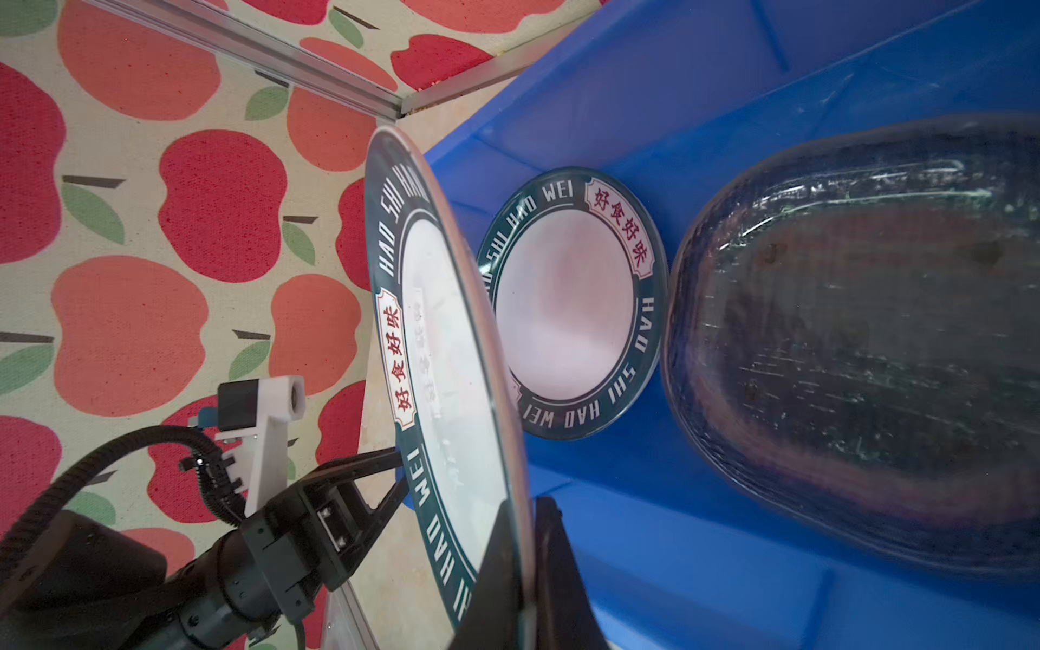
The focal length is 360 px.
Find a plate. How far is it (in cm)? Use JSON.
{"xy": [572, 262], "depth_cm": 26.7}
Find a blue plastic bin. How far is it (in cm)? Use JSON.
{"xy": [677, 91], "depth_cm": 18.6}
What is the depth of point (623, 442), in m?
0.243
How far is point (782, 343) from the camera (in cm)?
16.3
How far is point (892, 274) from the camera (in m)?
0.140
